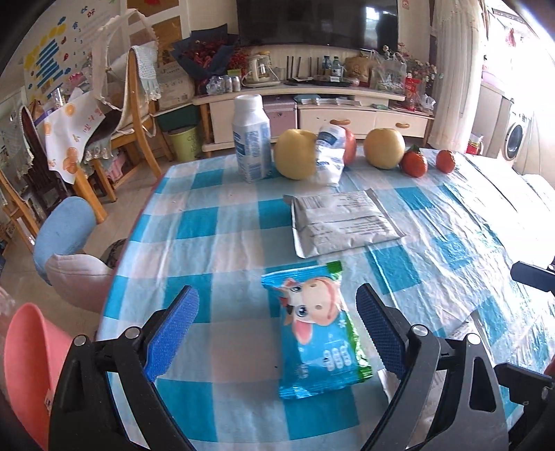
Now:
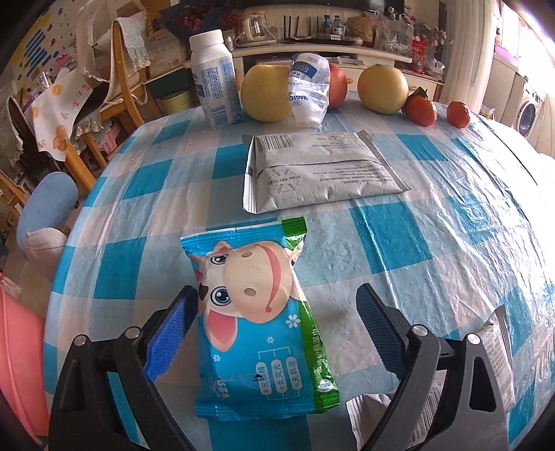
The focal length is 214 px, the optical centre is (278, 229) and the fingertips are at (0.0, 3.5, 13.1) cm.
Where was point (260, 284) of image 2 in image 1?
[324, 302]
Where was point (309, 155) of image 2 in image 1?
[335, 214]
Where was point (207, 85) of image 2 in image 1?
[249, 145]
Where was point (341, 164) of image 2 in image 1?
[357, 220]
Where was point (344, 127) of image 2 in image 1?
[355, 185]
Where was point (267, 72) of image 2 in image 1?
[298, 139]
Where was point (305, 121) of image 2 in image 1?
[327, 182]
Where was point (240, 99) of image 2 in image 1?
[272, 158]
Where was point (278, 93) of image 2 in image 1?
[306, 158]
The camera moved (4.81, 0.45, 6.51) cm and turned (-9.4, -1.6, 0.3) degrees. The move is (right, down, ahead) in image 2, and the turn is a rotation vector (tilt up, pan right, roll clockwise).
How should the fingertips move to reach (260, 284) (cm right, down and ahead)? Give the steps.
In image 1: (324, 302)
Lens distortion: small
Corrected for the turn = (324, 302) rotated by (9.4, 1.6, -0.3) degrees = (329, 265)
Disparity in x = 329 − 260 = 69 px
Pixels from centre = 329 − 278 = 51 px
Depth = (focal length × move right − pixels from centre × move ahead) ÷ disparity = (214 × 4.81 − 51 × 6.51) ÷ 69 = (1029.34 − 332.01) ÷ 69 = 697.33 ÷ 69 = 10.1 cm
Right of the camera = (x − centre x) × depth ÷ focal length = (260 − 278) × 10.1 ÷ 214 = -0.8 cm
Down from the camera = (y − centre y) × depth ÷ focal length = (284 − 229) × 10.1 ÷ 214 = 2.6 cm
Offset = (right, down, depth) − fingertips = (-0.8, 2.6, 10.1) − (0.0, 3.5, 13.1) = (-0.8, -0.9, -3.0) cm
Between the fingers? maybe
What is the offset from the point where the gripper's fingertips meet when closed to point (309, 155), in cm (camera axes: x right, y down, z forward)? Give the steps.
In image 1: (335, 214)
Lens distortion: small
Corrected for the turn = (335, 214) rotated by (9.4, 1.6, -0.3) degrees = (343, 177)
Disparity in x = 343 − 309 = 34 px
Pixels from centre = 343 − 278 = 65 px
Depth = (focal length × move right − pixels from centre × move ahead) ÷ disparity = (214 × 4.81 − 65 × 6.51) ÷ 34 = (1029.34 − 423.15) ÷ 34 = 606.19 ÷ 34 = 17.8 cm
Right of the camera ≈ 2.7 cm
Down from the camera ≈ -6.5 cm
Offset = (right, down, depth) − fingertips = (2.7, -6.5, 17.8) − (0.0, 3.5, 13.1) = (2.7, -10.0, 4.7) cm
Between the fingers? no
